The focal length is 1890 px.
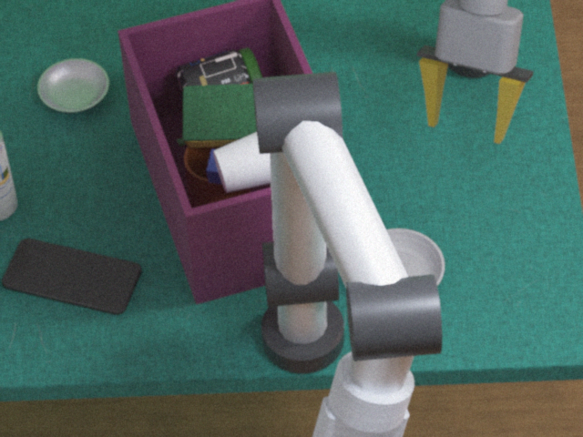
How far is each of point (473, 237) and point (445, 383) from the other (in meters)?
0.199

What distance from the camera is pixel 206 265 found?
2.181m

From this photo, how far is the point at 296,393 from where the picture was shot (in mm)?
2938

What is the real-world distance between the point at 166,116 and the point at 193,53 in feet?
0.369

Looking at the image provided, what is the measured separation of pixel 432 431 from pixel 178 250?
0.765 m

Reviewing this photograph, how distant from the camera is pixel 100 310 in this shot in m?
2.230

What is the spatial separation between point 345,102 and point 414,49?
0.421 ft

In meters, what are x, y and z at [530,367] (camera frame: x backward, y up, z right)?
(-2.168, -0.171, 0.274)

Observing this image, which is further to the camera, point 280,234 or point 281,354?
point 281,354

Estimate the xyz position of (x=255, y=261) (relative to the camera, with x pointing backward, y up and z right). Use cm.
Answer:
(-220.6, -5.0, -4.2)

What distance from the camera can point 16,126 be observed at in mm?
2413

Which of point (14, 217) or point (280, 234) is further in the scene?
point (14, 217)

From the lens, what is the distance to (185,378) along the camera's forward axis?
7.127 feet

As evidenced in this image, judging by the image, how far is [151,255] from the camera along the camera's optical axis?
89.82 inches

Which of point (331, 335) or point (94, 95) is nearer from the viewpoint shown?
point (331, 335)

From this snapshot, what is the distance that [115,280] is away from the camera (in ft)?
7.380

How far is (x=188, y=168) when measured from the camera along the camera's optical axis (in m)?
2.256

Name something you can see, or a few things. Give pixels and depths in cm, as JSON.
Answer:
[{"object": "phone", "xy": [72, 276], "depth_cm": 225.5}, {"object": "sponge", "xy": [218, 114], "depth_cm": 223.6}]
